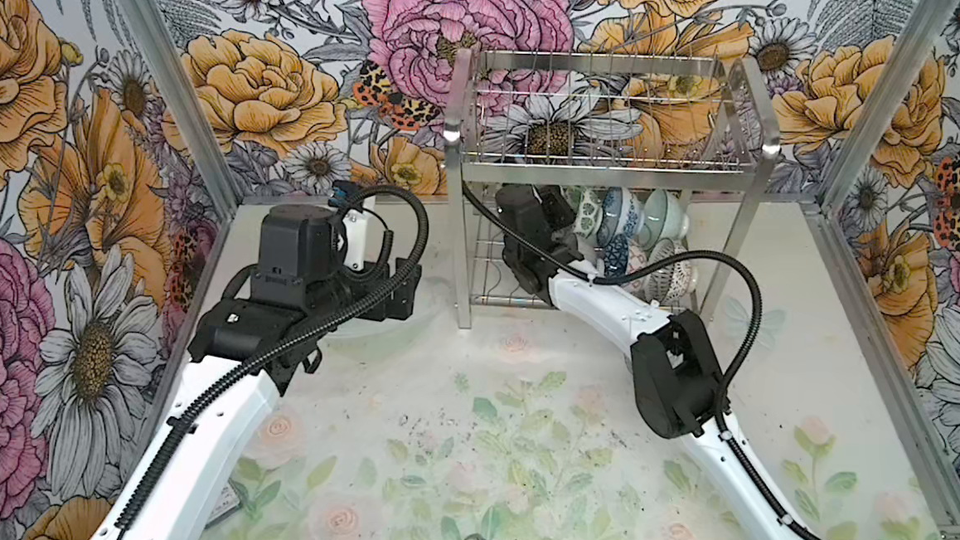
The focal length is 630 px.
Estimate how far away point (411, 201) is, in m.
0.599
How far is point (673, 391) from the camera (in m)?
0.706
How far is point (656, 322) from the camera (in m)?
0.733
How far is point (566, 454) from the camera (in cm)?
90.8
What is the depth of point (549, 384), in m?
0.980
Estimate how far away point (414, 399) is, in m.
0.959
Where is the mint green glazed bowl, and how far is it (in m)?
(663, 216), 1.051 m
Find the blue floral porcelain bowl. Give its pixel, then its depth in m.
(632, 207), 1.053 m
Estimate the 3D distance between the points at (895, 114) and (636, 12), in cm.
49.4
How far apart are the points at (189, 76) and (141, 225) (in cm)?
26.2
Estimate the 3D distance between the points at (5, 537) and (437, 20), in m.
0.864
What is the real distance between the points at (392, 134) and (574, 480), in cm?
66.9
